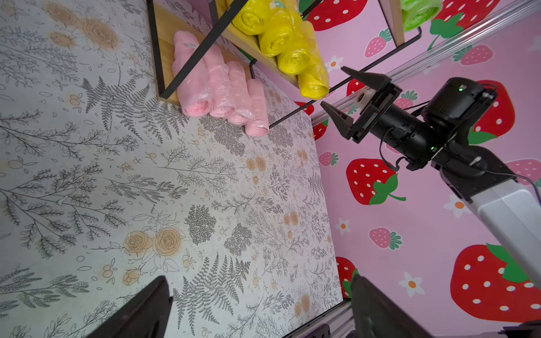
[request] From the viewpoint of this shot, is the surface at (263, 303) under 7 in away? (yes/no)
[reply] No.
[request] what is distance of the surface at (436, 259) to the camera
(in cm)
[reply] I'd estimate 54.5 cm.
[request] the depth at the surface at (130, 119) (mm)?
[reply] I'd say 286 mm.
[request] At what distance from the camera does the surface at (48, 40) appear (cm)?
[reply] Around 24.0 cm.
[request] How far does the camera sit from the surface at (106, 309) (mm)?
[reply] Somewhere near 212 mm.
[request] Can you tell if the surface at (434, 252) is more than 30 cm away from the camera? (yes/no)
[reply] Yes.
